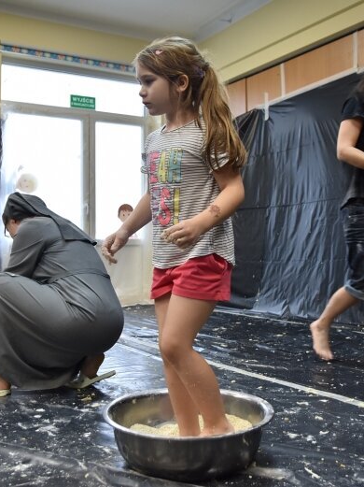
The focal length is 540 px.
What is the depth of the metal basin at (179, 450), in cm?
115.2
